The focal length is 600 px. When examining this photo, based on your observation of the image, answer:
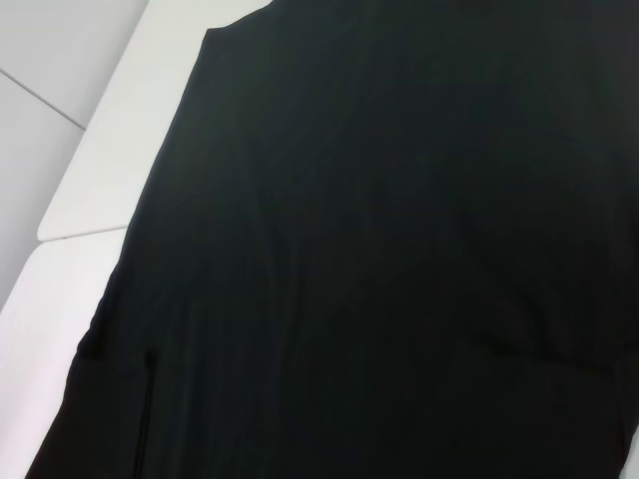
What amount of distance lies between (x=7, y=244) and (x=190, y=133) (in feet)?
1.13

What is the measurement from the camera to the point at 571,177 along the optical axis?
13.56 inches

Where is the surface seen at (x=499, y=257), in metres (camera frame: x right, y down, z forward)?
(0.099, 0.010, 0.347)

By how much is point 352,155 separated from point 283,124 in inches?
4.45

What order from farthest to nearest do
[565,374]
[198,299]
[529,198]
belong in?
[198,299]
[529,198]
[565,374]

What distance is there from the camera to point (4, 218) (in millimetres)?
826

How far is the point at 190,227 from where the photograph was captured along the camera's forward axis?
57.1 centimetres

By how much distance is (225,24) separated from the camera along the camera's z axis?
0.77 m

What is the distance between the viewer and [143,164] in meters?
0.72

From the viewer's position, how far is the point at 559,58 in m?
0.39

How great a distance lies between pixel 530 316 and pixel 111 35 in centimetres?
86.6

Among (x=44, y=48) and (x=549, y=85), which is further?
(x=44, y=48)

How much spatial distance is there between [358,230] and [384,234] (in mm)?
24

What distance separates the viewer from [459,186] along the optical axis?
0.39 meters

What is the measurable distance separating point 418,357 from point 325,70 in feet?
1.03

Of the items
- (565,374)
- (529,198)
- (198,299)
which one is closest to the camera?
(565,374)

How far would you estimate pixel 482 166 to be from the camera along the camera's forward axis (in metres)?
0.39

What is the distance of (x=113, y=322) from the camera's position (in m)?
0.57

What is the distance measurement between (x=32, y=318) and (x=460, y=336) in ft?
1.80

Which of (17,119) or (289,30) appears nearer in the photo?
(289,30)

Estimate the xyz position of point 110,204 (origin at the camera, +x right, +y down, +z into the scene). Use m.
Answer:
(-0.256, -0.044, 0.723)

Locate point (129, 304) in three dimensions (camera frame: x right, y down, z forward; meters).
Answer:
(-0.184, 0.060, 0.569)

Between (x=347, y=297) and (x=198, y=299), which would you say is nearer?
(x=347, y=297)
